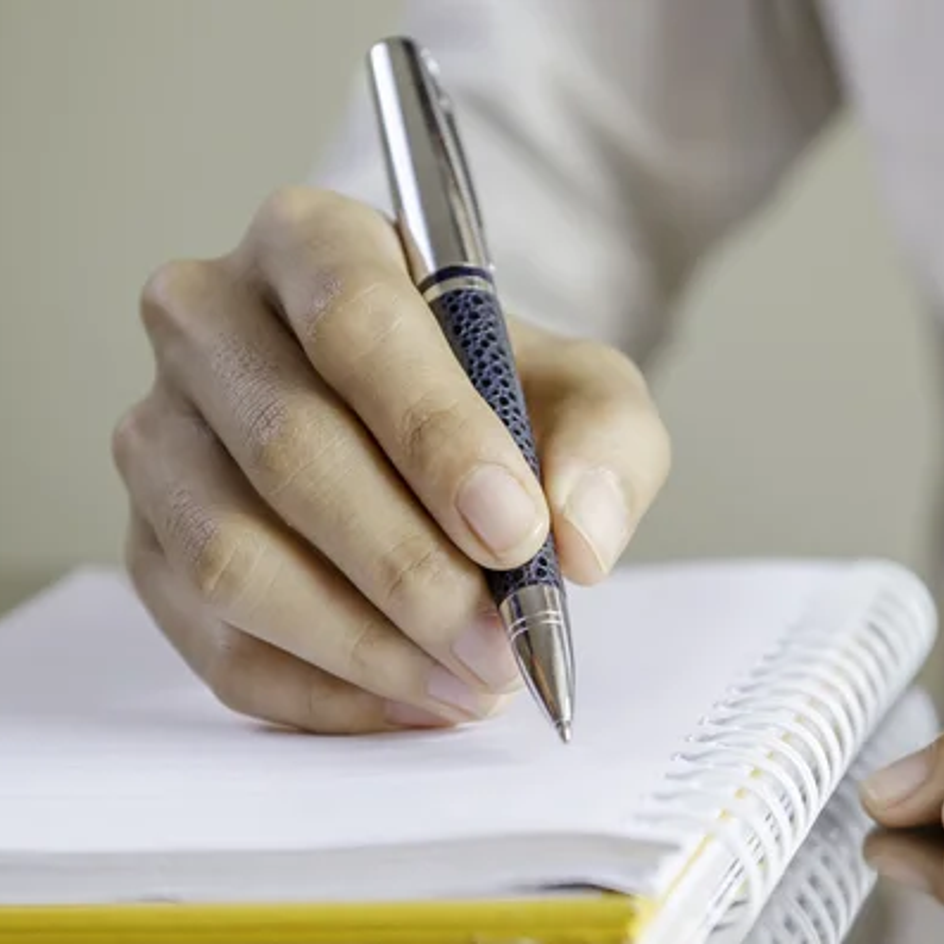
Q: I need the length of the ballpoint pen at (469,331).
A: 5.5 inches
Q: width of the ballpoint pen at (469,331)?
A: 0.4 inches
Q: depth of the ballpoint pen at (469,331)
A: 21.7 inches
